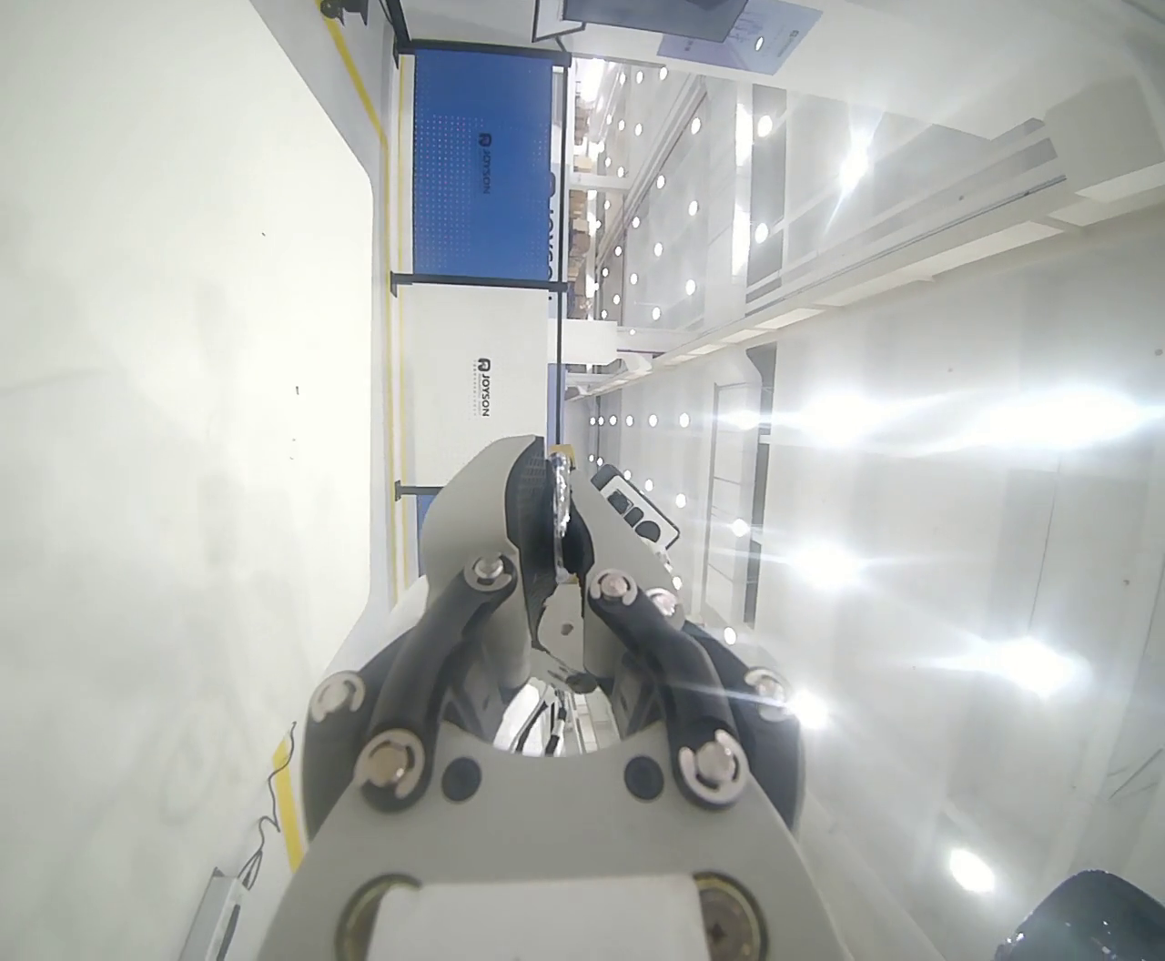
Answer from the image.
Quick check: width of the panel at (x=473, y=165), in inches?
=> 36.3 in
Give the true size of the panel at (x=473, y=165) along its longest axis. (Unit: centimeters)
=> 146.6 cm
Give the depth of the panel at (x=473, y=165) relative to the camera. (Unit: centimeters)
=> 282.3 cm
